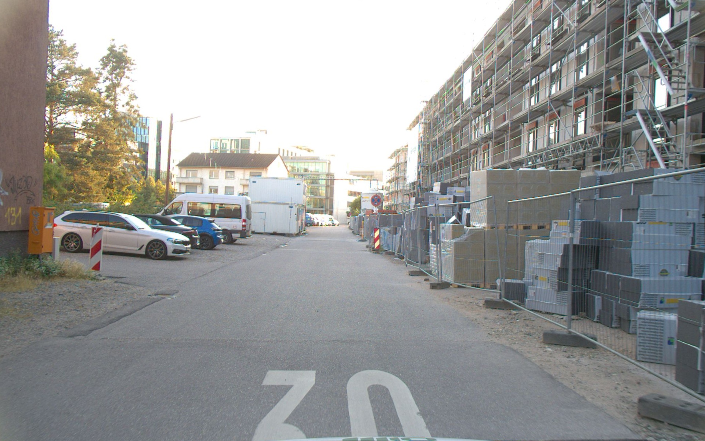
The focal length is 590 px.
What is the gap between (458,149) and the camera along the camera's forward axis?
50382mm

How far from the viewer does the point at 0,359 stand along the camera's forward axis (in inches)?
253

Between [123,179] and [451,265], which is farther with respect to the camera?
[123,179]

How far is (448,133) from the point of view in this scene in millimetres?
50680

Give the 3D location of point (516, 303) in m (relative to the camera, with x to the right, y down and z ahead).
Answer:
(2.99, 1.56, 11.18)

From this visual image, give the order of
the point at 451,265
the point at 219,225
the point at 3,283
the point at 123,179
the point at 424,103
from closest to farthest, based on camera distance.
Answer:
the point at 3,283, the point at 451,265, the point at 219,225, the point at 424,103, the point at 123,179

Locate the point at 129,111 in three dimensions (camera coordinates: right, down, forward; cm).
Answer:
(-2522, -1103, 6547)

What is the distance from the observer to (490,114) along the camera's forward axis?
39152 mm

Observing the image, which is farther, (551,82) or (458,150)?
(458,150)

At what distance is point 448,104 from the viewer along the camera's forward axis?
48049 millimetres

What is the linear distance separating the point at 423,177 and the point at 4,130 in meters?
48.5

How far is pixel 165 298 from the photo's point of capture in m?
11.4

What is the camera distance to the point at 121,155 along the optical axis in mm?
56597

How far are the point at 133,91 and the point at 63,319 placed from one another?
62629 millimetres

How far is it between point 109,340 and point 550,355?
541 centimetres

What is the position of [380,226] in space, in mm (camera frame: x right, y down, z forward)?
(1267, 542, 34235)

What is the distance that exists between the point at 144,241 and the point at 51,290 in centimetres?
999

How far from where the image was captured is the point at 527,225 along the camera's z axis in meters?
15.4

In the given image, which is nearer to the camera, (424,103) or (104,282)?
(104,282)

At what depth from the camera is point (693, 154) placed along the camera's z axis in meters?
16.9

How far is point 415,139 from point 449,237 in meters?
52.8

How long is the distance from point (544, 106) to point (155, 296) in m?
20.4

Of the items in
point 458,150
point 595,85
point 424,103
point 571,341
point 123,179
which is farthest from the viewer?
point 123,179
